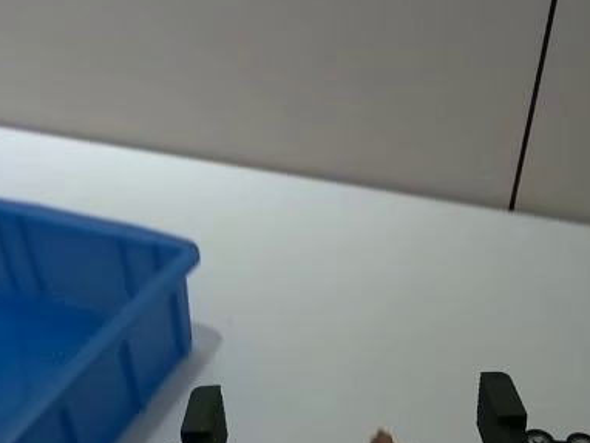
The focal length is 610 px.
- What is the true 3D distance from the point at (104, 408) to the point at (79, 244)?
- roughly 12.1 centimetres
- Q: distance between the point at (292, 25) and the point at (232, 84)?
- roughly 8.3 centimetres
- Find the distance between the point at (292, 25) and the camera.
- roughly 52.0 centimetres
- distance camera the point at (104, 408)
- roughly 30.0 centimetres
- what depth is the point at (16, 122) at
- roughly 67.8 centimetres
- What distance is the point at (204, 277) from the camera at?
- roughly 44.7 centimetres
